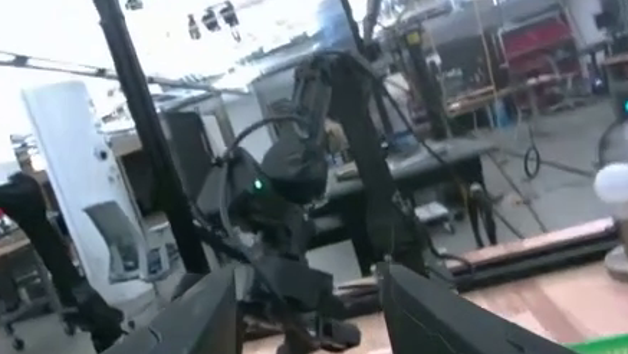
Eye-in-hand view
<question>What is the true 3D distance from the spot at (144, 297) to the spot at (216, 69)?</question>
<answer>Roughly 2.16 meters.</answer>
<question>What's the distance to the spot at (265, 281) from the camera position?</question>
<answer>Estimated at 0.42 meters.</answer>
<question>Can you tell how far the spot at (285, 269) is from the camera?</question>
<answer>The camera is 0.42 meters from the spot at (285, 269).</answer>
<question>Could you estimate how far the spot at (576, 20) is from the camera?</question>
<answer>It's 4.28 meters away.</answer>
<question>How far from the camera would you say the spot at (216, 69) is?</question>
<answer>It's about 4.37 meters away.</answer>
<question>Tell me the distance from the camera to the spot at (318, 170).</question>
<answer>About 0.52 meters from the camera.</answer>
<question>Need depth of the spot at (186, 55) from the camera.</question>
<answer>The camera is 4.33 meters from the spot at (186, 55).</answer>
